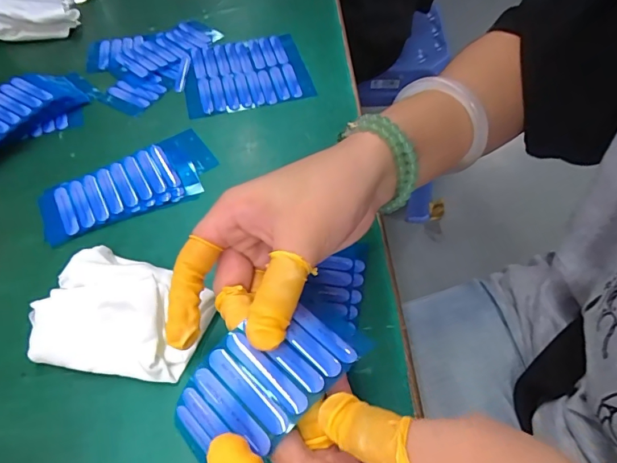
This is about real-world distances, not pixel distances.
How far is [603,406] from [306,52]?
1.277 feet

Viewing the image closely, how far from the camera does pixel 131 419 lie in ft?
0.814

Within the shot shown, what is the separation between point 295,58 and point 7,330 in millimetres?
347

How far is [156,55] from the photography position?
1.452ft

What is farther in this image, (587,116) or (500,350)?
(500,350)

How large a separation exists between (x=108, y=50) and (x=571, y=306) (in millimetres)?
523

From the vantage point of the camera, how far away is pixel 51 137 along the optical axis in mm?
385

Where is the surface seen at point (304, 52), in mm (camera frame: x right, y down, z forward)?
(-5, -185, 460)

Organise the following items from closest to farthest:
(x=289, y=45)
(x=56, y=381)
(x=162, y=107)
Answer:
(x=56, y=381)
(x=162, y=107)
(x=289, y=45)

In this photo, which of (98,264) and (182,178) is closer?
(98,264)

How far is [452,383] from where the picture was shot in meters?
0.401

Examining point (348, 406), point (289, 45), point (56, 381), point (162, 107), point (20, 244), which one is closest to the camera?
point (348, 406)

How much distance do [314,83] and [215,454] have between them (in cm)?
34.2

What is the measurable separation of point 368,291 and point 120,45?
37.7 centimetres

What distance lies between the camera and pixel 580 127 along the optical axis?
1.168 ft

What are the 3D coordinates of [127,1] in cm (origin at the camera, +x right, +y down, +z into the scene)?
(-23.9, -30.3, 57.0)

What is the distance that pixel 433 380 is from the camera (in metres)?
0.400

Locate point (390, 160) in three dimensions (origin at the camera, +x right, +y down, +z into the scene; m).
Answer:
(0.047, -0.040, 0.257)

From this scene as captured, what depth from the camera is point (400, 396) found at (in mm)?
252

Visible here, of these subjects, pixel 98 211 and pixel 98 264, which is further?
pixel 98 211

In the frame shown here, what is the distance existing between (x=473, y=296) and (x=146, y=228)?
335 millimetres

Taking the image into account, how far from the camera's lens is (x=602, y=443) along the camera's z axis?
0.338 meters

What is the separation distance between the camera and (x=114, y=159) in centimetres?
36.2
